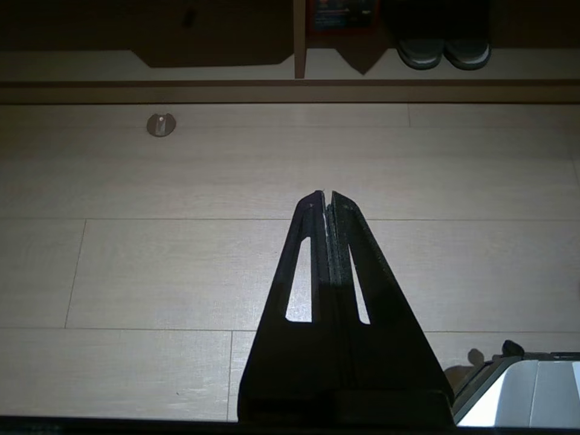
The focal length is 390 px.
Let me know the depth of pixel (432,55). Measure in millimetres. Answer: 720 mm
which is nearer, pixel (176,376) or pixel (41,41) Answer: pixel (176,376)
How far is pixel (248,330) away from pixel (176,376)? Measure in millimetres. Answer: 137 mm
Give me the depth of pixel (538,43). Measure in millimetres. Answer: 755 mm
